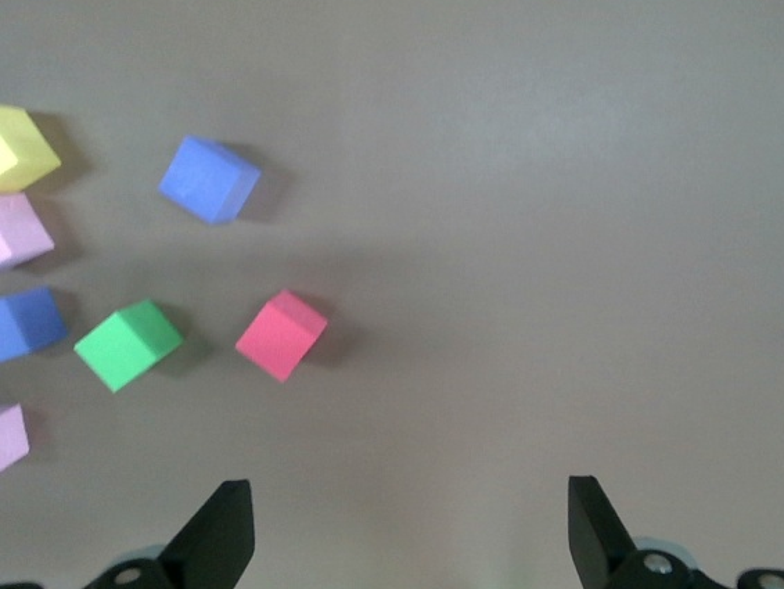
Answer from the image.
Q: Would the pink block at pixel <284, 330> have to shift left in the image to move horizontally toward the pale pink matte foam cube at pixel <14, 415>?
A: yes
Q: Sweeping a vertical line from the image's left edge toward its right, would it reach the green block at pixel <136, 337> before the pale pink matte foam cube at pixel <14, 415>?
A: no
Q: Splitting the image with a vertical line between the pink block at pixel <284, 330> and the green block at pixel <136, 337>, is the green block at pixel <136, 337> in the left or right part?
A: left
